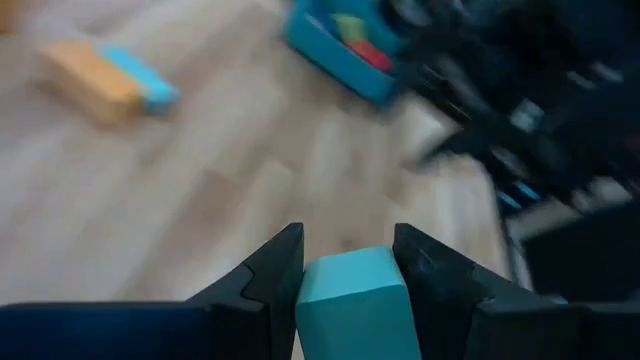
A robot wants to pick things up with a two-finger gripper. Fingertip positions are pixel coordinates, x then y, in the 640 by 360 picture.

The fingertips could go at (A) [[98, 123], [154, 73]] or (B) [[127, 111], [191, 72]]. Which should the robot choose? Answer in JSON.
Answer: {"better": "A", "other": "finger_hits_object"}

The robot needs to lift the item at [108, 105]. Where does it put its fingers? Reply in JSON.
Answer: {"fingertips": [[67, 109], [155, 71]]}

